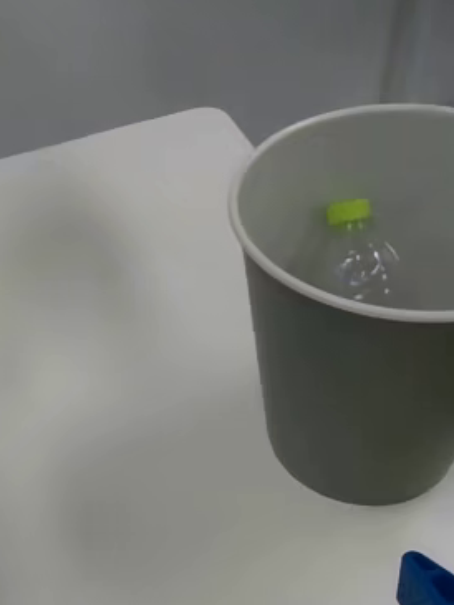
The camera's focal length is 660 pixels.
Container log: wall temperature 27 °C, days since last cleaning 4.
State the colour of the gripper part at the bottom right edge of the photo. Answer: The part at the bottom right edge is blue.
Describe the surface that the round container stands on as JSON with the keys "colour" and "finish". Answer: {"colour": "white", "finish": "smooth"}
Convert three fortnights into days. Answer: Three fortnights are 42 days.
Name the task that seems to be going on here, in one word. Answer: Disposal
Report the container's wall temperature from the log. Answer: 27 °C
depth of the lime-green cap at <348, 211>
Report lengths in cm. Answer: 49cm
